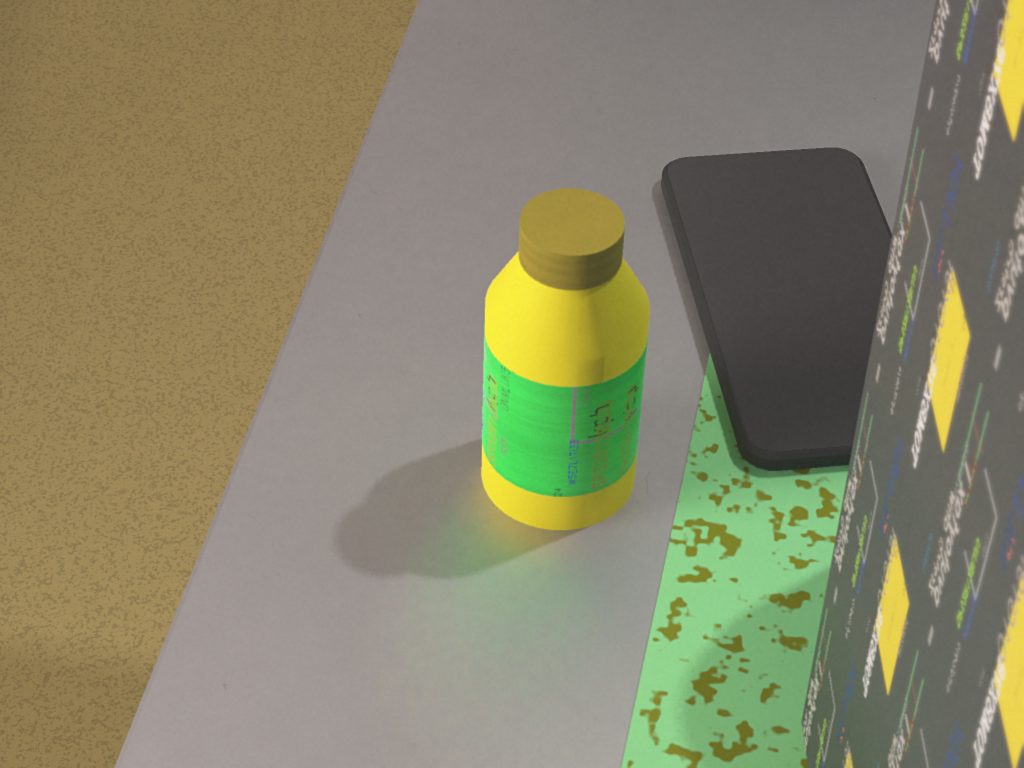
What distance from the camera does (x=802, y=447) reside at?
0.701 meters

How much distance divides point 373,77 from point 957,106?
1947 mm

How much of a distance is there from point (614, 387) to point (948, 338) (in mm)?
207

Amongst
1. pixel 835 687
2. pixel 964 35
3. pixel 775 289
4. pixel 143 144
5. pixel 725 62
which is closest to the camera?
pixel 964 35

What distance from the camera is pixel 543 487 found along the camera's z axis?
673 mm

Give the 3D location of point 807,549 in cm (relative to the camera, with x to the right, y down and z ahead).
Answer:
(9.1, 5.1, 68.1)

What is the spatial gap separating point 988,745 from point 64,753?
4.549 feet

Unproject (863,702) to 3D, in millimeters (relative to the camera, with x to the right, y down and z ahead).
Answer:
(85, 77, 539)

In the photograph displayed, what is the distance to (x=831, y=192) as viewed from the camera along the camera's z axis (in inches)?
31.25

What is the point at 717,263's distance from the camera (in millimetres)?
764

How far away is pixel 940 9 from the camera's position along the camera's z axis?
45.9 centimetres

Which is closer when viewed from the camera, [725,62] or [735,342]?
[735,342]

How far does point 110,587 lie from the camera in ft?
6.025

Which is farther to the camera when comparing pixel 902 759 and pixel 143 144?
pixel 143 144

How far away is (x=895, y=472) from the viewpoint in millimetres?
502

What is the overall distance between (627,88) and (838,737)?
347mm

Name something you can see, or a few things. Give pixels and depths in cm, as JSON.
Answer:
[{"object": "bottle", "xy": [564, 366], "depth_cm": 63.7}]

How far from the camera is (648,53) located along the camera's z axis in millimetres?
868
